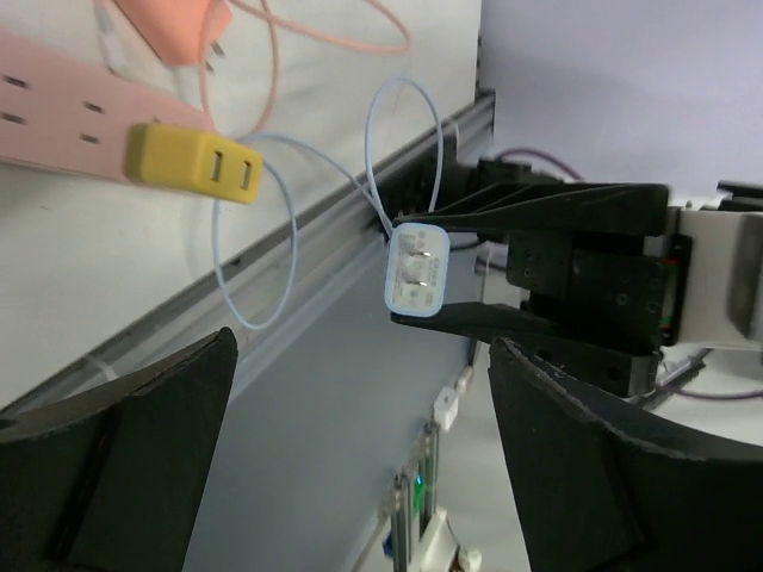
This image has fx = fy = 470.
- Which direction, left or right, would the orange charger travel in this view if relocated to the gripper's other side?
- right
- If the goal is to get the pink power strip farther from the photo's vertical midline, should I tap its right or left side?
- right
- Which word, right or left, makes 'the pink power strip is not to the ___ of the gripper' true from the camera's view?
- right
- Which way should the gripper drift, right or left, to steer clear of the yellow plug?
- right
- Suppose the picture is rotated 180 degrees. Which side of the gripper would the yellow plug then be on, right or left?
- right
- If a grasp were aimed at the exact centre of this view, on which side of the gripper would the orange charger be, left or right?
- left
